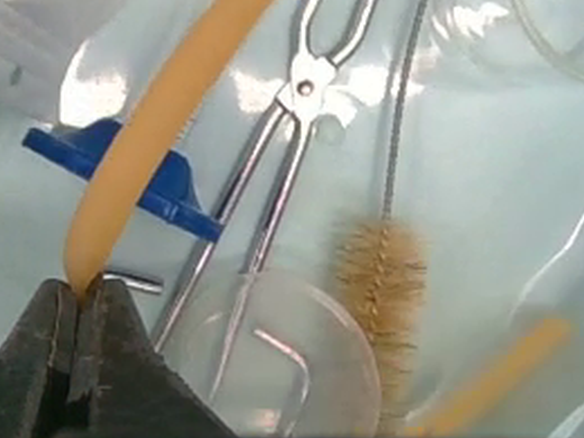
Q1. Can you tell if the brush seen at (x=380, y=275) is more than 10 cm away from the camera? Yes or no?
A1. Yes.

Q2. From the camera's point of view, is the blue-ended tube seen at (x=174, y=205) more than 60 cm away? Yes or no?
A2. No.

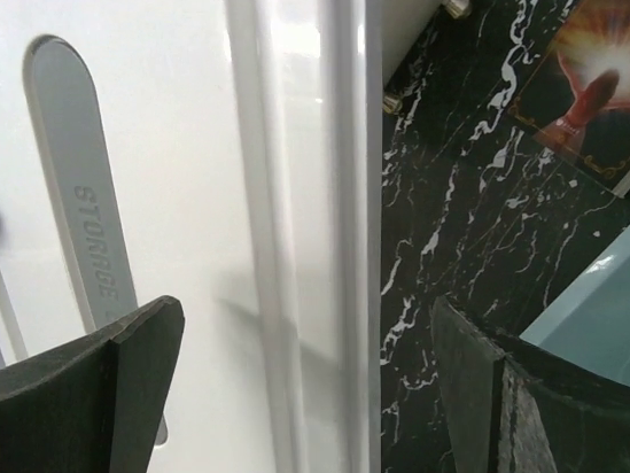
Q3. Can you tell if the spot at pixel (x=575, y=130) is more than 70 cm away from the camera? Yes or no?
A3. No.

Q4. From the camera's point of view, is the spot at pixel (x=414, y=441) more than 22 cm away? Yes or no?
A4. Yes.

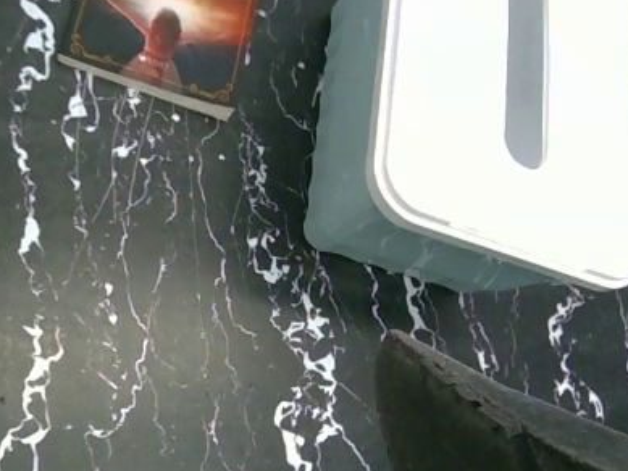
Q5. Can you tell if the spot at pixel (x=273, y=402) is more than 30 cm away from the camera? Yes or no?
A5. Yes.

Q6. From the camera's point of view, is the spot at pixel (x=62, y=321) more than 21 cm away? Yes or no?
A6. Yes.

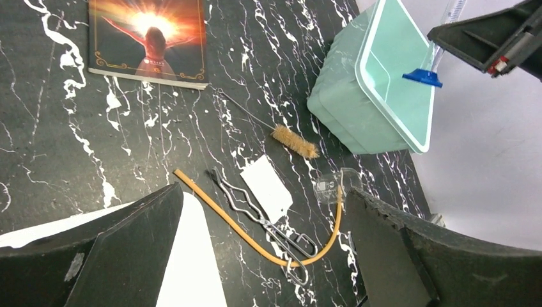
Q7. Can you tell if the dark-covered book seen at (x=150, y=38) is more than 20 cm away from the camera? Yes or no?
A7. Yes.

Q8. From the camera's point of view, is the black marbled table seen at (x=51, y=147) more than 47 cm away? Yes or no?
A8. No.

